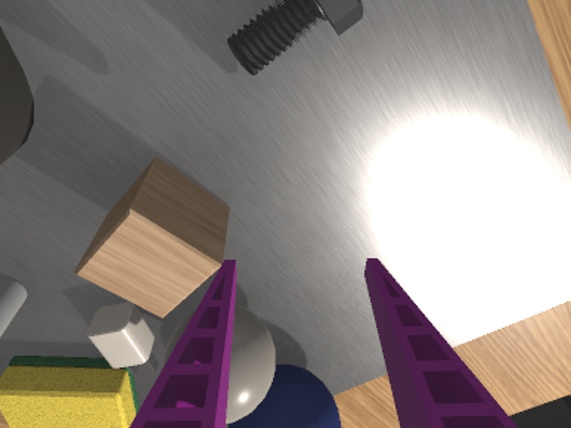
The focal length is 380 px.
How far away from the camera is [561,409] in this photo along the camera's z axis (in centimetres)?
210.8

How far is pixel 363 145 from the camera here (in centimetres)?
16.6

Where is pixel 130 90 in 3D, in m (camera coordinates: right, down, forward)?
(-0.061, -0.049, 0.146)

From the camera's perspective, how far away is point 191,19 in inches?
5.18

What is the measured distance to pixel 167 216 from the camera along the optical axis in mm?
144

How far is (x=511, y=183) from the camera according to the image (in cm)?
18.2

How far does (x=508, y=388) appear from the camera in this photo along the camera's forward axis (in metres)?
0.292

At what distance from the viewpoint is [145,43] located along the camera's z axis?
136mm

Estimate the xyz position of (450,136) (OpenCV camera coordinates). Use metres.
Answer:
(0.071, -0.034, 0.165)

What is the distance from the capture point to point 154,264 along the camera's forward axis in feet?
0.480
